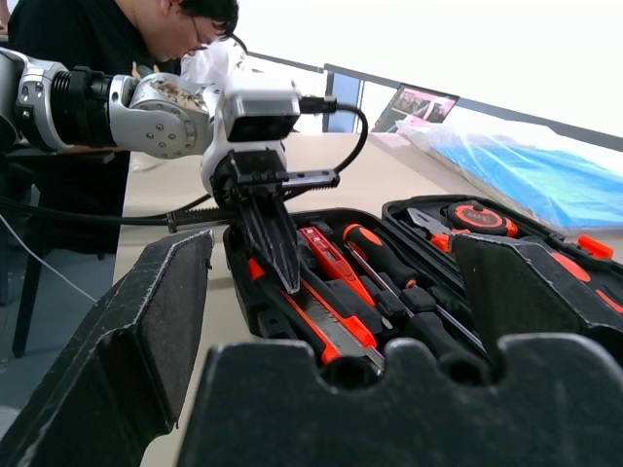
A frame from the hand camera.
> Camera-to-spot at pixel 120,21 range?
825 mm.
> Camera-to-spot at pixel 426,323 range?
229 mm.
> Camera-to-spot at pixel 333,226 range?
354 mm.
